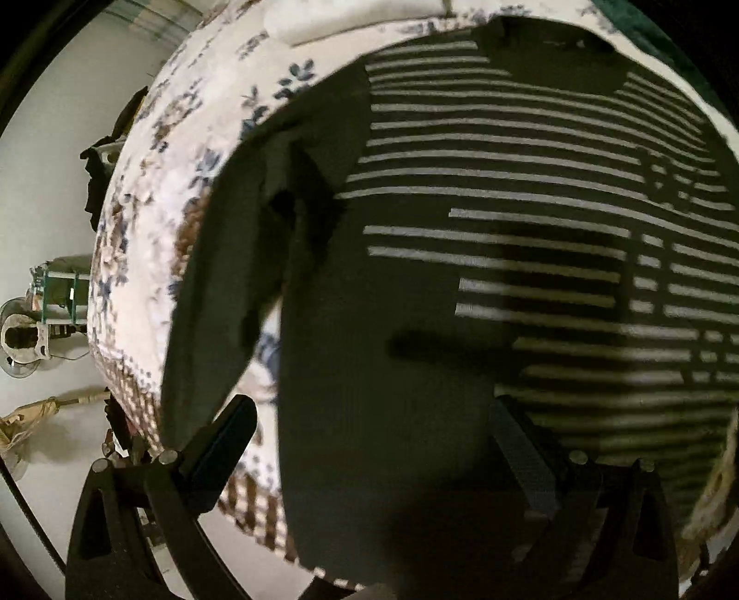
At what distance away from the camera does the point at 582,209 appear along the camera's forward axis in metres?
0.148

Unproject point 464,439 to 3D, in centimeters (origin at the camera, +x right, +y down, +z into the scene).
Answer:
(5.9, 8.3, 16.6)

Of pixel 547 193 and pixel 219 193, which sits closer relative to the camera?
pixel 547 193

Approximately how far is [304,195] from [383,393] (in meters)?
0.174

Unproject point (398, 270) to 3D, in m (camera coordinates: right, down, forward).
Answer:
(0.017, -0.030, 0.199)

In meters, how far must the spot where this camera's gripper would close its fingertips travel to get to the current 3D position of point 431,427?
0.072

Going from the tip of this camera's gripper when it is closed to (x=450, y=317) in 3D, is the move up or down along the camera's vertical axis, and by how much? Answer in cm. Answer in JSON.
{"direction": "up", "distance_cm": 3.1}

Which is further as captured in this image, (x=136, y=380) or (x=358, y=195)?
(x=136, y=380)

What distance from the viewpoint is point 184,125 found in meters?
0.330

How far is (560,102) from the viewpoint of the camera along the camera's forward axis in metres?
0.149

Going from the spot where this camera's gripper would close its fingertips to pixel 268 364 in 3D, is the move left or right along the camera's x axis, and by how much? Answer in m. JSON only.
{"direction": "left", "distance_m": 0.097}

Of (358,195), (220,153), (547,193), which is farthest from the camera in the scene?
(220,153)

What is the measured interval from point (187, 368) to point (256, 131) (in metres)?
0.287

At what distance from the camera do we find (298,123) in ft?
0.768

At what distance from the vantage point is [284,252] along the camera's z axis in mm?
238

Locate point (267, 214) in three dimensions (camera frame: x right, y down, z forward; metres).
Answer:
(-0.100, -0.092, 0.243)

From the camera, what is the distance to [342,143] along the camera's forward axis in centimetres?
22.4

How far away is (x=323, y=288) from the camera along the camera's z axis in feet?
0.718

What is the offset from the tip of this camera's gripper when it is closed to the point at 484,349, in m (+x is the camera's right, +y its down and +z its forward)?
(0.070, -0.012, 0.040)

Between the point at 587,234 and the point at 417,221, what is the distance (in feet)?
0.405

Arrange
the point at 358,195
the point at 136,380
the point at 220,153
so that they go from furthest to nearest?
the point at 136,380
the point at 220,153
the point at 358,195

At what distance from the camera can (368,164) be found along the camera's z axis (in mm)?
215

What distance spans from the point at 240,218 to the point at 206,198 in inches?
3.59

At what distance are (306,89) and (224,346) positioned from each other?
11.70 inches

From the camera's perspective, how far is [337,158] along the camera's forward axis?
22.5cm

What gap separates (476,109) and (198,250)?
30.9 cm

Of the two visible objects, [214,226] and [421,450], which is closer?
[421,450]
